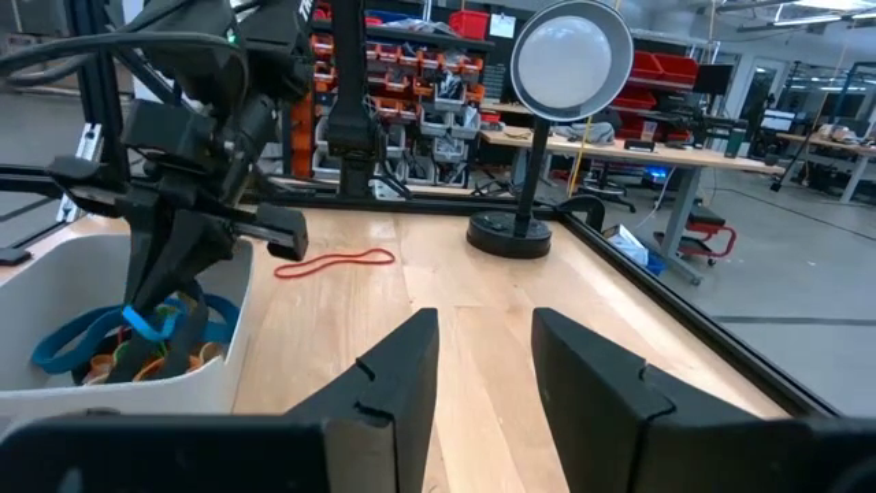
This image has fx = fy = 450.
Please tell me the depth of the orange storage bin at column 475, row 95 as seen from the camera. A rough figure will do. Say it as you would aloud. Two hundred nineteen centimetres
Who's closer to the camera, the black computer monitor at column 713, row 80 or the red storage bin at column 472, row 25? The red storage bin
